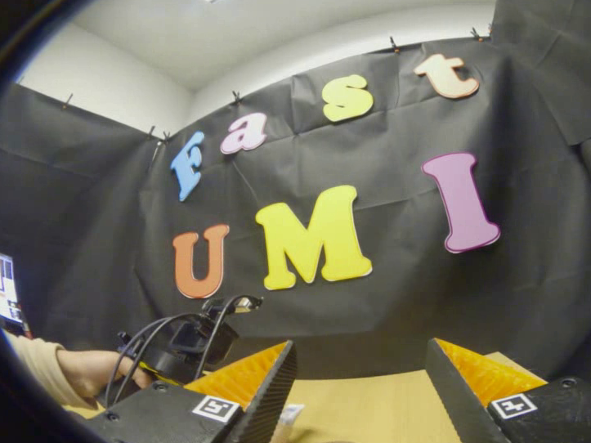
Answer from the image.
How far is pixel (208, 225) beyond pixel (425, 223) as seen from the camera?
Answer:
0.436 m
Quick one: depth of pixel (341, 297)?
Answer:
0.686 m
Need depth of pixel (445, 137) from the camera.
Answer:
0.643 m
